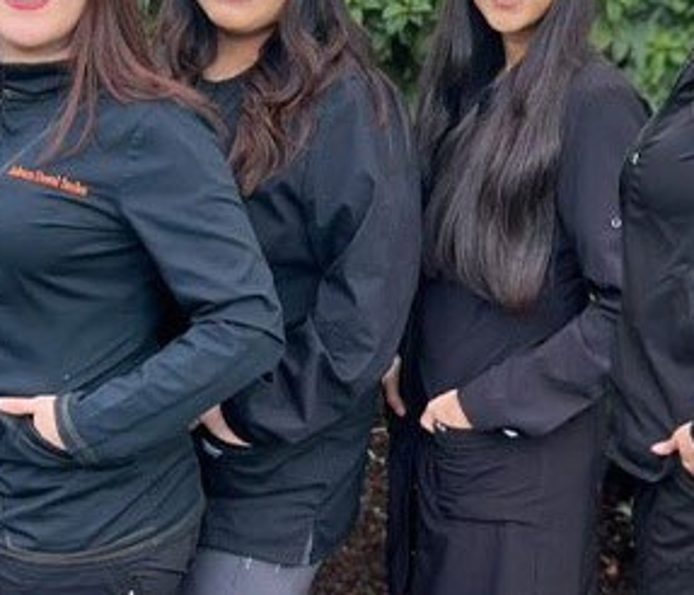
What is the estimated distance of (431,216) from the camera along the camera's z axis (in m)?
2.81

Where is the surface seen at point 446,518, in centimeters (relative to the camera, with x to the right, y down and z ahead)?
(18, 40, 284)

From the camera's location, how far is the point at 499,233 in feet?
8.94

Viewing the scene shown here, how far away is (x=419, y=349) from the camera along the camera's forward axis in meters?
2.91

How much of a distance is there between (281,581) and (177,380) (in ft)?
1.80

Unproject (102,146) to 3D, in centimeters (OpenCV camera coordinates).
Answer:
(-38, -23, 244)

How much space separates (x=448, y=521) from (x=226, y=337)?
2.14 ft

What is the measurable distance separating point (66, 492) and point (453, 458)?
72 cm

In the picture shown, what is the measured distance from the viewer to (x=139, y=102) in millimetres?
2484

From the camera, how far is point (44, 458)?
8.06ft

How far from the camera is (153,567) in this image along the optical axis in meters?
2.56

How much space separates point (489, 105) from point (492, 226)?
24 cm

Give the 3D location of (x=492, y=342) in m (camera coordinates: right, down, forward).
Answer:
(0.26, 0.08, 2.82)

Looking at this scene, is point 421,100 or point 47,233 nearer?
point 47,233

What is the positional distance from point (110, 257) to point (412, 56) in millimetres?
2498

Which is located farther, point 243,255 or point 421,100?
point 421,100

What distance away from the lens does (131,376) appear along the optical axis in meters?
2.41

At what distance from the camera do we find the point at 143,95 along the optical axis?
2.50 meters

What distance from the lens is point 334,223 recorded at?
8.71 ft

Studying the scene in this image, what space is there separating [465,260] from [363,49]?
411mm

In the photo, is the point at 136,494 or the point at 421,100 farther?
the point at 421,100
